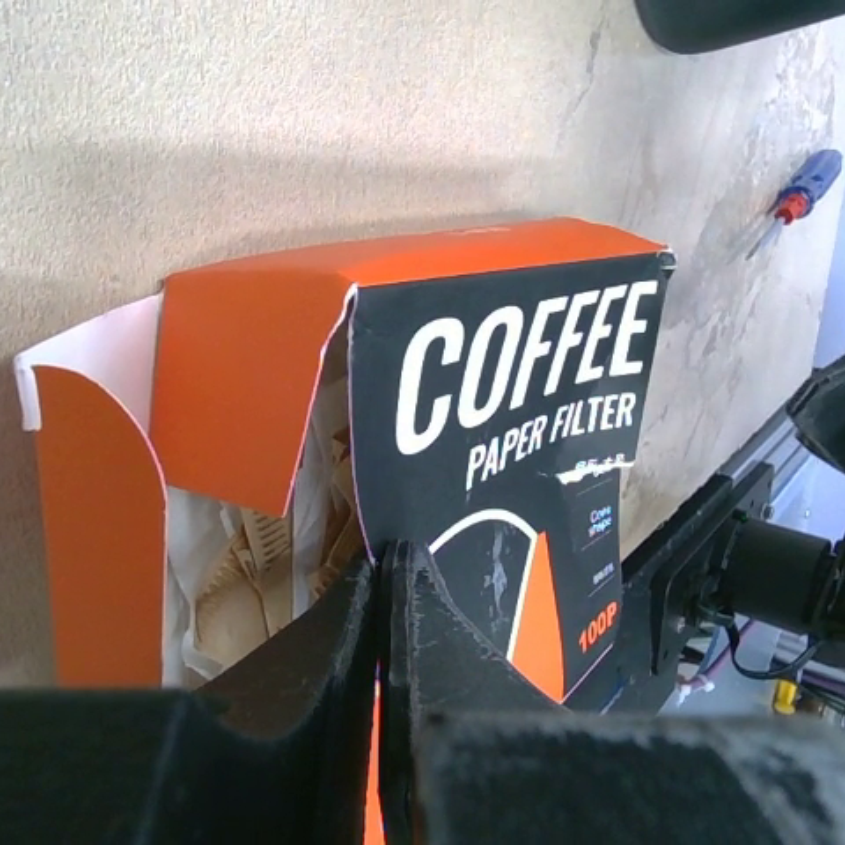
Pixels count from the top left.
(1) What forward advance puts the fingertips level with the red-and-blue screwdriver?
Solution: 32.8 centimetres.
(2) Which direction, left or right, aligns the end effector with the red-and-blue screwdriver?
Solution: Right.
